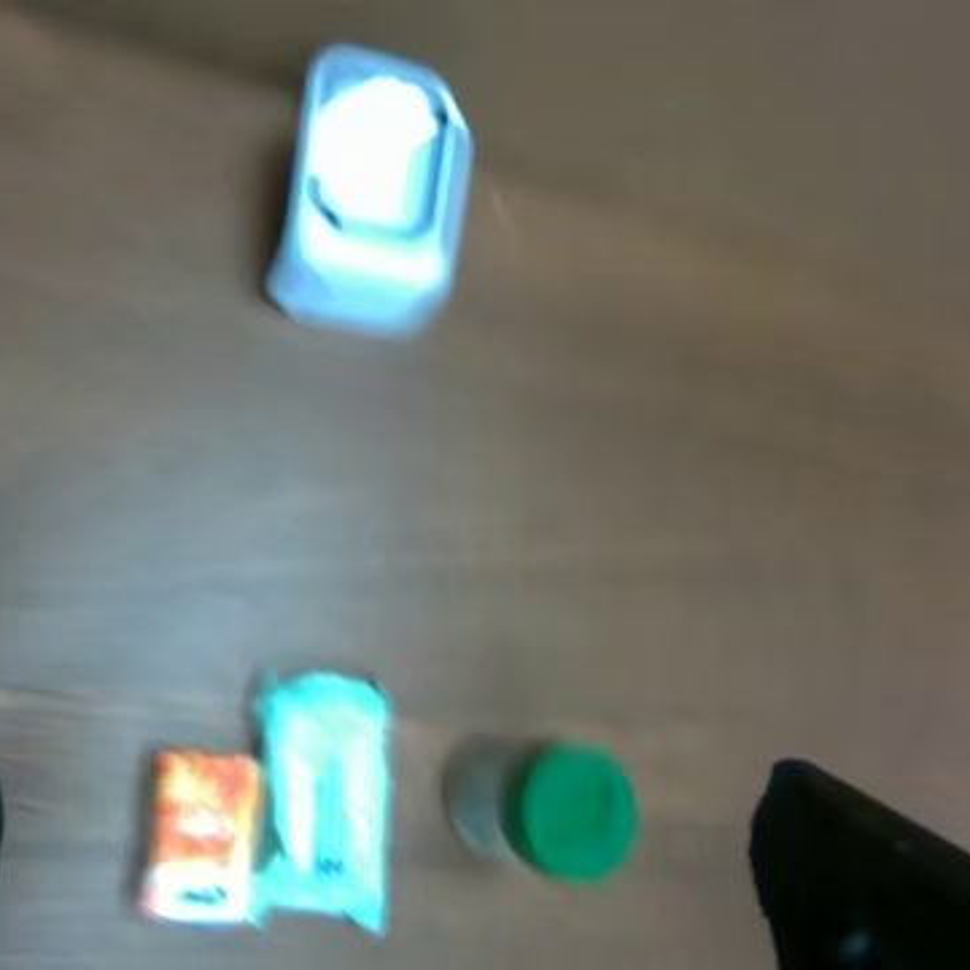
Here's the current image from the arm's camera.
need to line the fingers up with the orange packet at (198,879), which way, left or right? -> The answer is left.
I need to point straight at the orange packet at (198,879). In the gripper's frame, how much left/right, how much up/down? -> It's 7.9 centimeters to the left and 27.1 centimeters down in the gripper's frame.
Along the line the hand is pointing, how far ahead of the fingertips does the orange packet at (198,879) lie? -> Estimated 21.4 centimeters.
